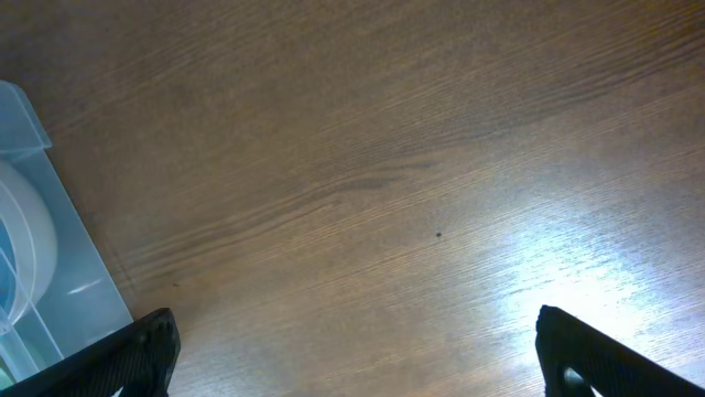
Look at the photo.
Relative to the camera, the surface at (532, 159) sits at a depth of 34 cm.
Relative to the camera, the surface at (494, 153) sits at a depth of 34 cm.
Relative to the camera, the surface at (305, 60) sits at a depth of 33 cm.
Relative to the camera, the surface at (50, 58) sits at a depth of 35 cm.
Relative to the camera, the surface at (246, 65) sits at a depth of 34 cm.
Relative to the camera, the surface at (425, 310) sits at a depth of 37 cm.
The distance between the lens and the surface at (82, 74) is 35 cm.
